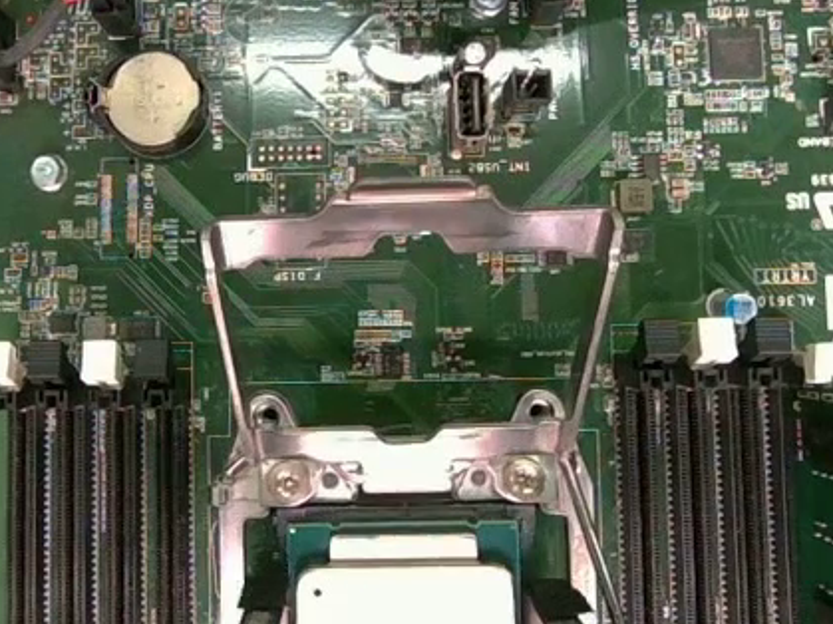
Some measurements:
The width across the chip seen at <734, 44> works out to 11 millimeters.
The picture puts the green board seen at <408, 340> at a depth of 163 millimeters.
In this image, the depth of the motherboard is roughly 164 millimeters.
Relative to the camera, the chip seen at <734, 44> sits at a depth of 165 millimeters.
